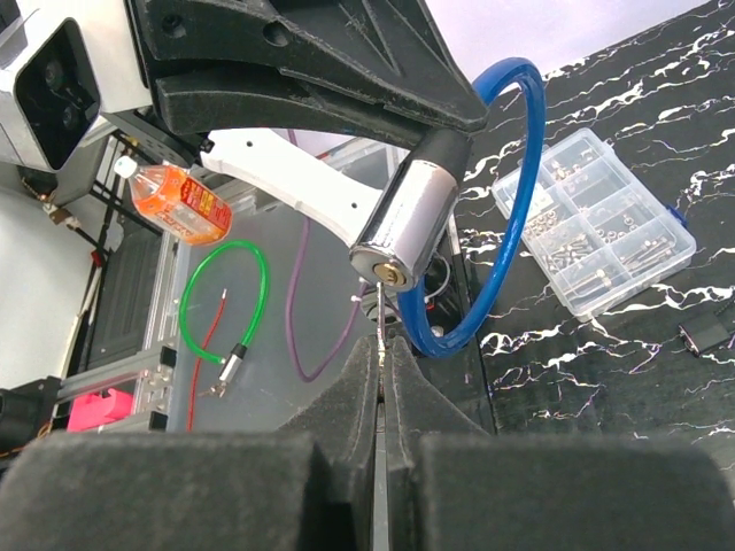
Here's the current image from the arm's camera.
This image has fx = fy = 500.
Of the surface at (652, 226) and the surface at (441, 106), which has the smaller depth?
Looks like the surface at (441, 106).
i need the depth for the surface at (662, 86)
About 0.599 metres.
How far from the camera would you say the surface at (255, 410) is?
Maybe 0.700 metres.
